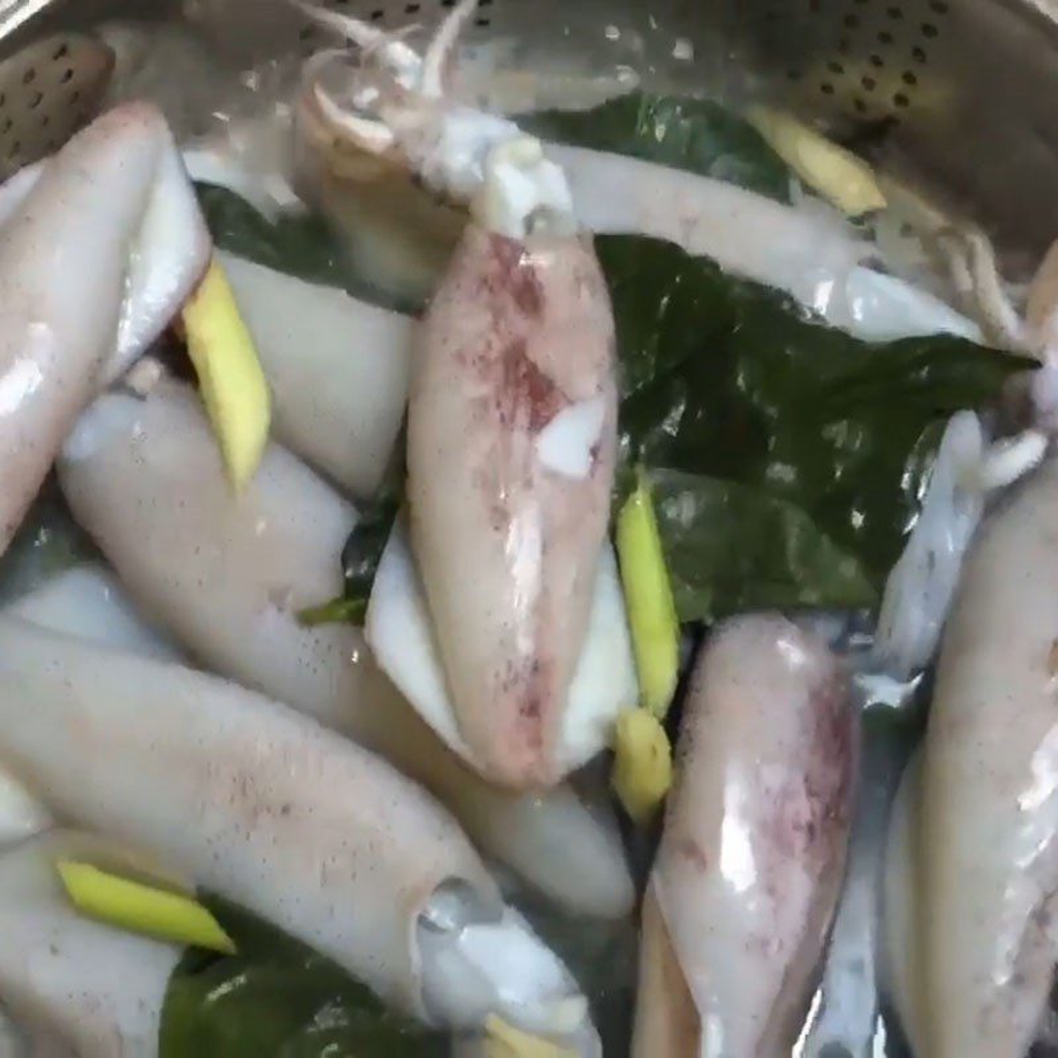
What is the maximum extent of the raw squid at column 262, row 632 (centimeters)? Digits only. 12.5
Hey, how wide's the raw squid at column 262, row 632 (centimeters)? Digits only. 3.5
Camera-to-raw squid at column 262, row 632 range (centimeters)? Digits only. 37.4
